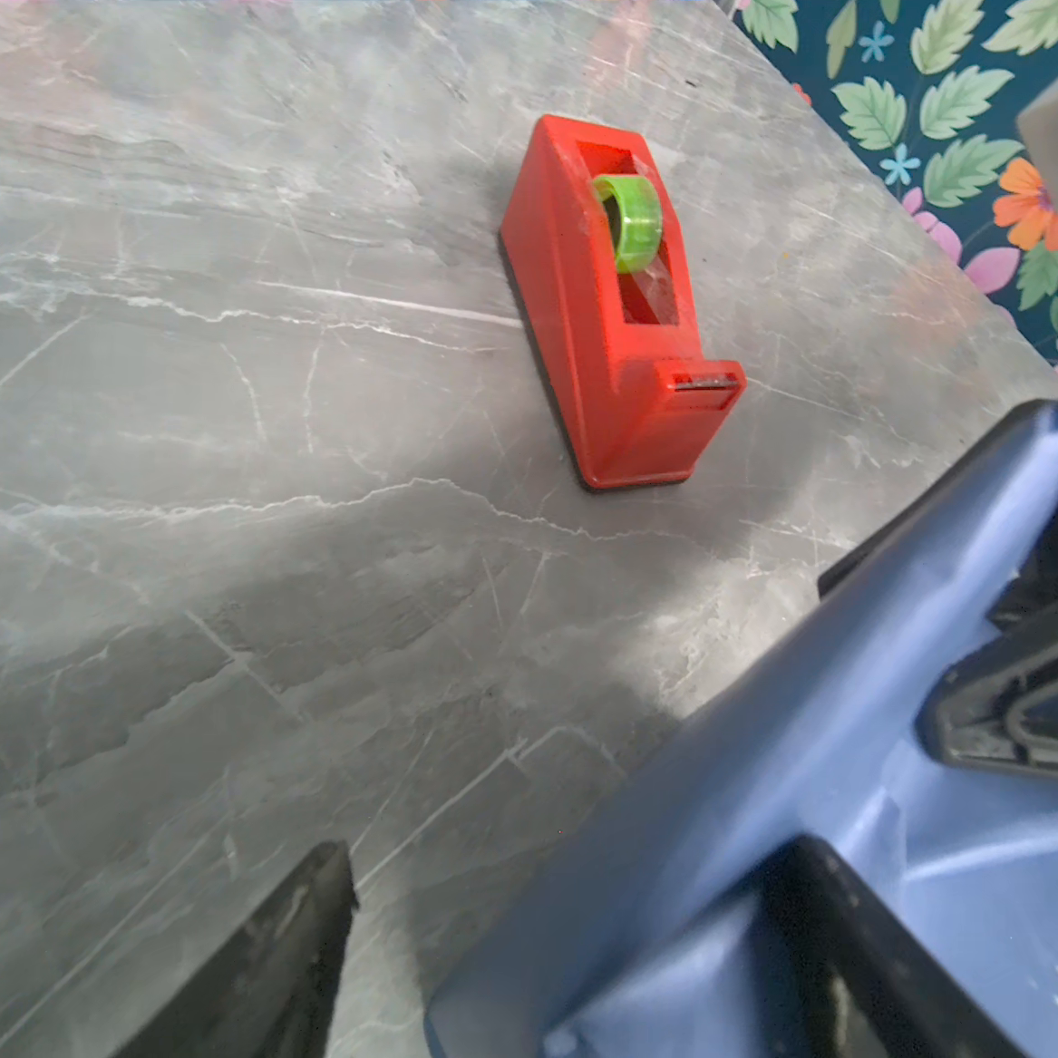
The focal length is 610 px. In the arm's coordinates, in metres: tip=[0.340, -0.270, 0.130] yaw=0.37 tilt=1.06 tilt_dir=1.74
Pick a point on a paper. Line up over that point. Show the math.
Paper: pixel (774, 761)
Spot straight below the gripper: (436, 907)
Offset right in the image: about 0.019 m
Offset up in the image: about 0.012 m
Image right, in the arm's axes = (cos(yaw), sin(yaw)) = (cos(0.37), sin(0.37)) = (0.932, 0.362)
Image up, in the arm's axes = (-sin(yaw), cos(yaw)) = (-0.362, 0.932)
Move = offset right * image right + offset up * image up = 0.019 * (0.932, 0.362) + 0.012 * (-0.362, 0.932) = (0.013, 0.018) m
New position = tip + move = (0.340, -0.270) + (0.013, 0.018) = (0.353, -0.252) m
Distance to move = sqrt(0.013^2 + 0.018^2) = 0.022 m
Lined up already (within 0.02 m)? 0.022 >= 0.02, so no
